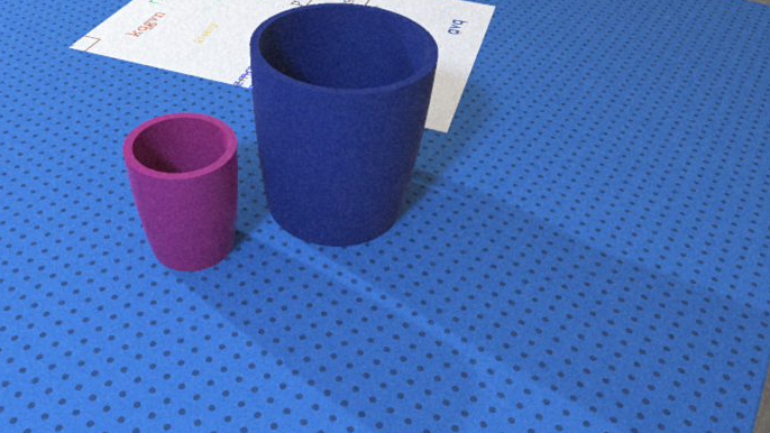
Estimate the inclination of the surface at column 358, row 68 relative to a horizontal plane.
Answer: 88 degrees
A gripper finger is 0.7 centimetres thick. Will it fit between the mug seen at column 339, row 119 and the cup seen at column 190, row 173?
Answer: yes
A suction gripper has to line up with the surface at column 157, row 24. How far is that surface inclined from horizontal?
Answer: 0 degrees
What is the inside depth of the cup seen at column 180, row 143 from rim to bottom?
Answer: 6.4 centimetres
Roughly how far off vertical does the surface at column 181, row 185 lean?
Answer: 0 degrees
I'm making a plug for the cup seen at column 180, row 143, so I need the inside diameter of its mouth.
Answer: 4.5 centimetres
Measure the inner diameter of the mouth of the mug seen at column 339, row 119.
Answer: 8.4 centimetres
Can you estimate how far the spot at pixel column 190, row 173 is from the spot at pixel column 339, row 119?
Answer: 7.2 centimetres
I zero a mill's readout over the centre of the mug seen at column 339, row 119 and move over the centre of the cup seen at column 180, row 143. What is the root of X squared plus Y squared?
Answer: 8.7 centimetres
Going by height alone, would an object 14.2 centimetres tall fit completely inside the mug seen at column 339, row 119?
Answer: no
